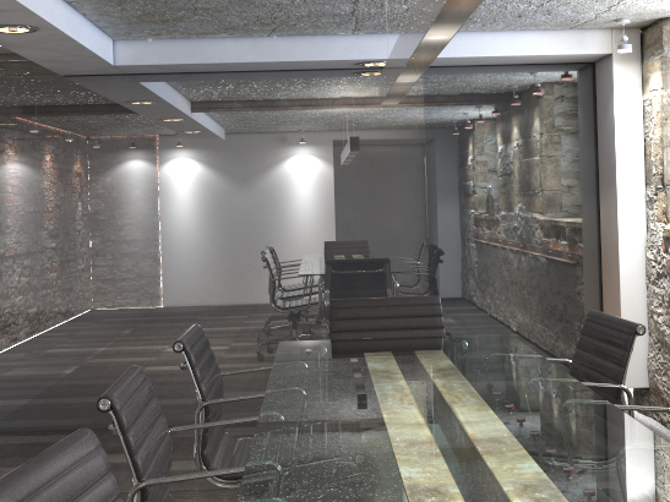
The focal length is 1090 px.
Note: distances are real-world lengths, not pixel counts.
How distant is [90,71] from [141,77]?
0.31 metres

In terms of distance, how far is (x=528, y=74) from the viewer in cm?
620

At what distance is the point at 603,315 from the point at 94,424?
350cm

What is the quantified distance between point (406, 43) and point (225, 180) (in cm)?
336

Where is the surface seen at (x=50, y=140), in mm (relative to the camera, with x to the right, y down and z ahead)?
(-1618, -634, 6199)

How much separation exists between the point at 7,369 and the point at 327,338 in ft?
5.97

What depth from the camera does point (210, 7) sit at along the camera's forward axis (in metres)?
4.91

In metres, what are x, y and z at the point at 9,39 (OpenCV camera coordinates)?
(-1.45, -0.94, 4.81)

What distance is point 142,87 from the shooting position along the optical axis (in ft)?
20.3

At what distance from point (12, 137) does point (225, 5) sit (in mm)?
1945

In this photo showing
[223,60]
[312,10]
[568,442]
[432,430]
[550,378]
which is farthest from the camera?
[223,60]

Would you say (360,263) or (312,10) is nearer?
(312,10)

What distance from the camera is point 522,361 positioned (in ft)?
11.7

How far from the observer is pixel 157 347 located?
626 cm

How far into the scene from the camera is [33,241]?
6222mm

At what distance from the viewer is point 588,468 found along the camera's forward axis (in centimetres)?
216

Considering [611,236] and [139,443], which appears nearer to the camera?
[139,443]

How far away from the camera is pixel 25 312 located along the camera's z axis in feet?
20.5

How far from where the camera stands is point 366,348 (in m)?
4.01

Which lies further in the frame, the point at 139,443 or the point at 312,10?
the point at 312,10

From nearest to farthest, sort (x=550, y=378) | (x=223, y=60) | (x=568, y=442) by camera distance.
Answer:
(x=568, y=442) → (x=550, y=378) → (x=223, y=60)

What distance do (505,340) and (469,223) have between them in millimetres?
2203

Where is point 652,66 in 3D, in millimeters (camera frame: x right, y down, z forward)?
(1674, -972, 5651)
